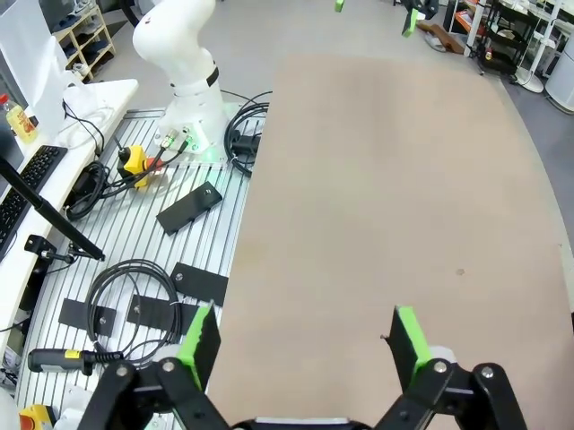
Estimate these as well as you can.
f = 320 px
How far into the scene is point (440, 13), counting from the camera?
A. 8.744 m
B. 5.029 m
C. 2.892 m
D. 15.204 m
C
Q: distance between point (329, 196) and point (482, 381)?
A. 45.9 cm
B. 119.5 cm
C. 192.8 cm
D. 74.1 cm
A
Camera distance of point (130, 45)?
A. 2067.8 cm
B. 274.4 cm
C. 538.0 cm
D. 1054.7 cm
B
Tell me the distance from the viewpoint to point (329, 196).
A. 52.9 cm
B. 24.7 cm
A
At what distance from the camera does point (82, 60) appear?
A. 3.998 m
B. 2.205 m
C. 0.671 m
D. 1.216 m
B
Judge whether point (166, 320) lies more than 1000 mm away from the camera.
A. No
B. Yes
A
